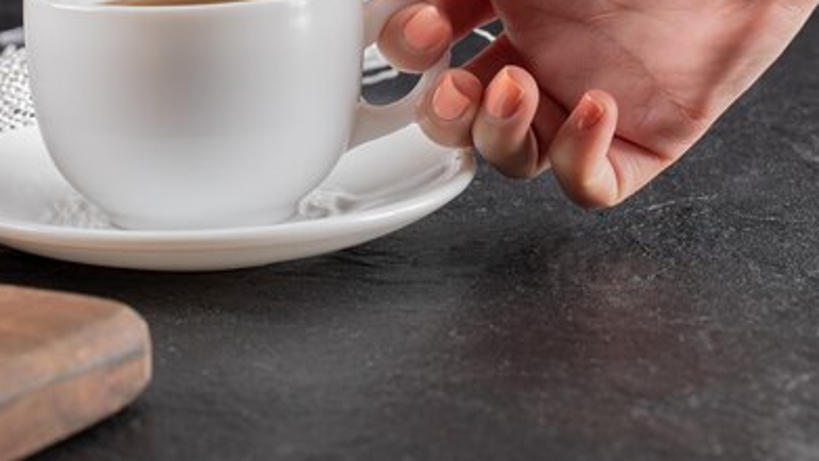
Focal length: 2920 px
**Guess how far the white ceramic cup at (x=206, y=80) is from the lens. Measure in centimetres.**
71.5 centimetres

